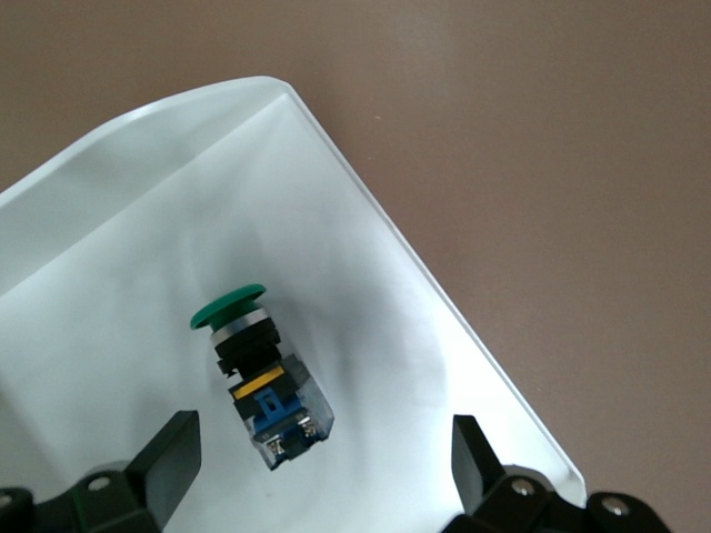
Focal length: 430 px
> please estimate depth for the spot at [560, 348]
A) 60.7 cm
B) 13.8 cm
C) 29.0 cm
C
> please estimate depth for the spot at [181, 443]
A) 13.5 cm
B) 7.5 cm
A
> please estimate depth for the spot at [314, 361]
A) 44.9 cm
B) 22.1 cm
B
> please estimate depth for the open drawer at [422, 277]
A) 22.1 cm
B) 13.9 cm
A
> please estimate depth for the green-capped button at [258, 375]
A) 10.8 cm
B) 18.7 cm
B
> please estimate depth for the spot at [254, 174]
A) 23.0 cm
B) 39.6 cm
A
